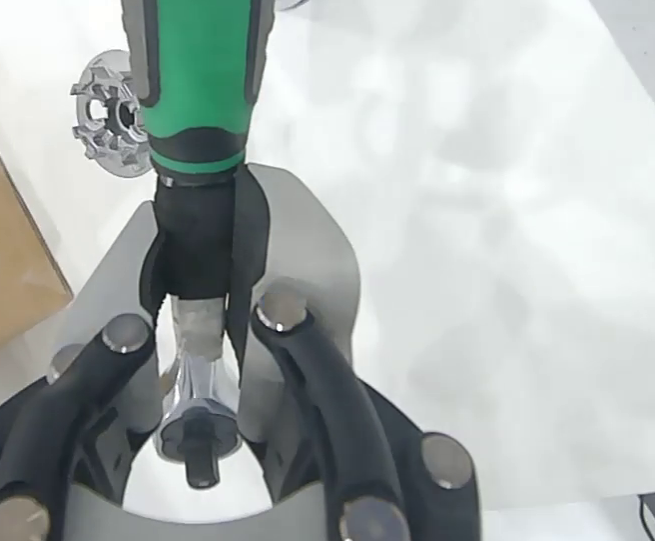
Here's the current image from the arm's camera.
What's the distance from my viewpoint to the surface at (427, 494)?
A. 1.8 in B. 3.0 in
B
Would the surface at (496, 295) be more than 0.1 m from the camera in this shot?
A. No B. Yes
B
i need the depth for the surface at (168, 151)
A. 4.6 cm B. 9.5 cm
B
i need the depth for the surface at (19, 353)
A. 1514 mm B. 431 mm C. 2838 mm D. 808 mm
B
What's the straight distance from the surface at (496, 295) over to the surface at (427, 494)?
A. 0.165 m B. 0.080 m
A
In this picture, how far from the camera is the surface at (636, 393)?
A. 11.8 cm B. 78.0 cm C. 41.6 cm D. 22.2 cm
D
